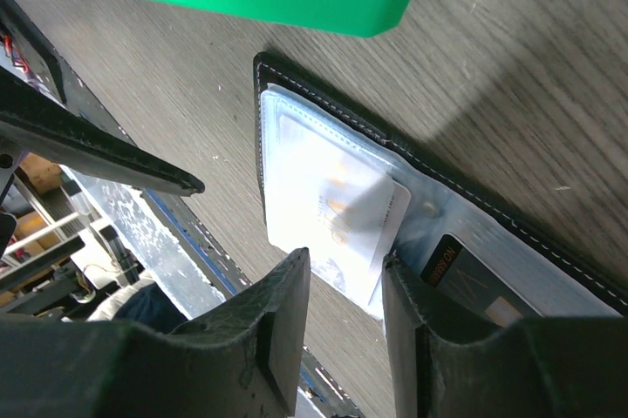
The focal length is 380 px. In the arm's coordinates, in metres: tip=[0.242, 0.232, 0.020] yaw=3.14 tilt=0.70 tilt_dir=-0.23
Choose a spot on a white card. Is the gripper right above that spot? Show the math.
White card: at (336, 218)
Spot straight below the gripper: (351, 253)
Gap right in the image ≈ -0.007 m
Gap up in the image ≈ 0.016 m
Image right, in the arm's axes = (cos(yaw), sin(yaw)) = (cos(3.14), sin(3.14)) = (-1.000, 0.002)
Image up, in the arm's axes = (-sin(yaw), cos(yaw)) = (-0.002, -1.000)
Move = gap right × image right + gap up × image up = -0.007 × (-1.000, 0.002) + 0.016 × (-0.002, -1.000) = (0.007, -0.016) m
Goal = tip + move = (0.242, 0.232) + (0.007, -0.016) = (0.249, 0.216) m
Length of the move = √(0.007² + (-0.016)²) = 0.017 m
Lined up (within 0.02 m)? 0.017 < 0.02, so yes
